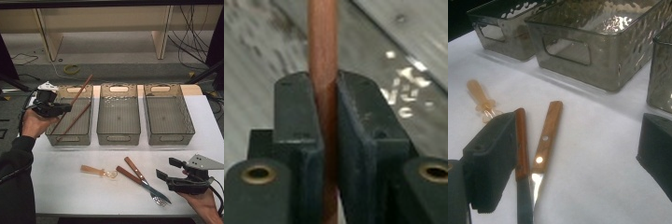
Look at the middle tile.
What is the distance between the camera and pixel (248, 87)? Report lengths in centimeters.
27.5cm.
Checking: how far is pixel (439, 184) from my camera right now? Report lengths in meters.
0.070m.
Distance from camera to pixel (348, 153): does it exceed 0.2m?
Nope.
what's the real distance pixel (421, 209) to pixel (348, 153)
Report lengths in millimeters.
25mm.
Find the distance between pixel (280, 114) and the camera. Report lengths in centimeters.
8.5cm.
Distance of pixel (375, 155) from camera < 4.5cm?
Nope.
